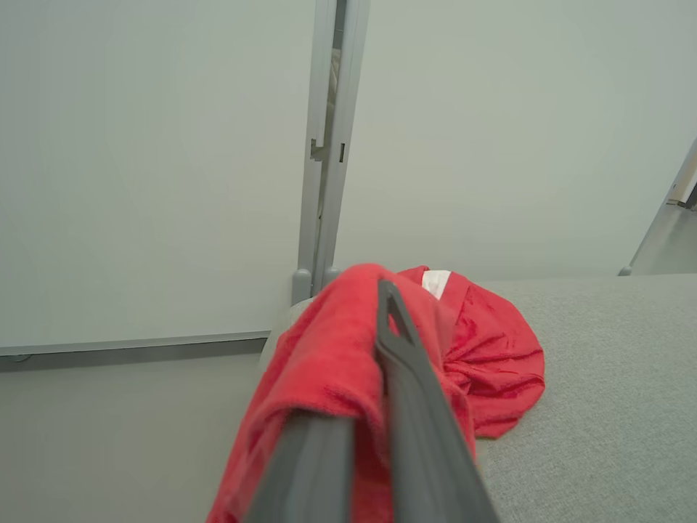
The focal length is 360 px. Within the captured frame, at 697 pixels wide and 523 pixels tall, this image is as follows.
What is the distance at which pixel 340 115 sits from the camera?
2.175ft

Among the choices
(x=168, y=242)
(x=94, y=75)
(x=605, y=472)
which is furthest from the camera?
(x=168, y=242)

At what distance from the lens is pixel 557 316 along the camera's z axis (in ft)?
1.538

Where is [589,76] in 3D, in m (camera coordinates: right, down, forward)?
(0.498, -0.383, 0.726)

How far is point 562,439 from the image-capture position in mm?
282

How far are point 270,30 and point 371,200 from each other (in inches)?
13.10

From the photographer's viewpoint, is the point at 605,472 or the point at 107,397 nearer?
the point at 605,472

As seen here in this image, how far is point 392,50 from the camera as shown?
62.9 centimetres

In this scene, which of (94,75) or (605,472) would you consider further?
(94,75)

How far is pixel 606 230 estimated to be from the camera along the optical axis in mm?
927

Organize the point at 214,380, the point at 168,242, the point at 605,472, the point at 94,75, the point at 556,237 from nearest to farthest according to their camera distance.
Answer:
1. the point at 605,472
2. the point at 94,75
3. the point at 168,242
4. the point at 214,380
5. the point at 556,237

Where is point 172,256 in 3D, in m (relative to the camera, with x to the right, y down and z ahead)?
(-0.339, -0.009, 0.699)

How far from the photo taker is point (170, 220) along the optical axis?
670 mm

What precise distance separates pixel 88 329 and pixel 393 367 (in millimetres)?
848

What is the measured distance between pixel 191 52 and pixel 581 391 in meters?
0.696

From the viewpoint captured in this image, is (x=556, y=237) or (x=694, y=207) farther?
(x=694, y=207)

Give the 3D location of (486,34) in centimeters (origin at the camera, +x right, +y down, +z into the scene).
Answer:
(24.9, -40.7, 64.8)

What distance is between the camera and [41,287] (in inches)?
26.09

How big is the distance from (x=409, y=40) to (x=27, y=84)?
59.9 cm

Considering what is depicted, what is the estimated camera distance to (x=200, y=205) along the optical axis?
26.47 inches

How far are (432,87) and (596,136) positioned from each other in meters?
0.426

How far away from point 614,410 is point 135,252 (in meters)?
0.768

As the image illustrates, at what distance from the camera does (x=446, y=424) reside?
0.197 ft
